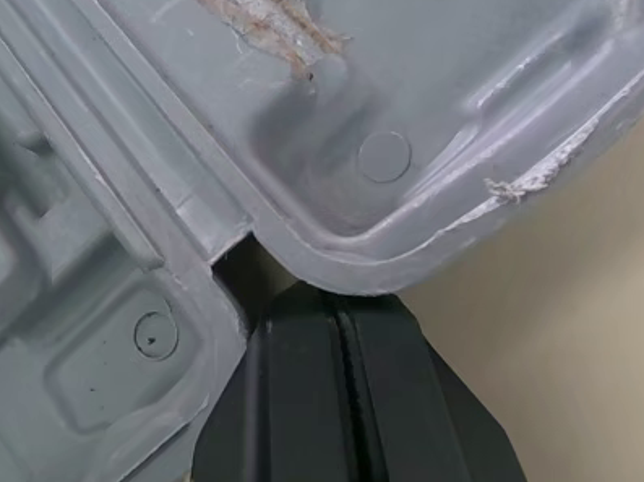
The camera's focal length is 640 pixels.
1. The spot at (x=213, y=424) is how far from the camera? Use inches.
2.6 in
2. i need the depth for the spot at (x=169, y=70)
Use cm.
9.1 cm
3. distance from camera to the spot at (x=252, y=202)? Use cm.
8.7 cm
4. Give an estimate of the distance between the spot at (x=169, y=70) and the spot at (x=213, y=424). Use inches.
2.0 in
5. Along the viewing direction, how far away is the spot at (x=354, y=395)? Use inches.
2.7 in
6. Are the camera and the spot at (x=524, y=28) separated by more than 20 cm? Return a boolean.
False
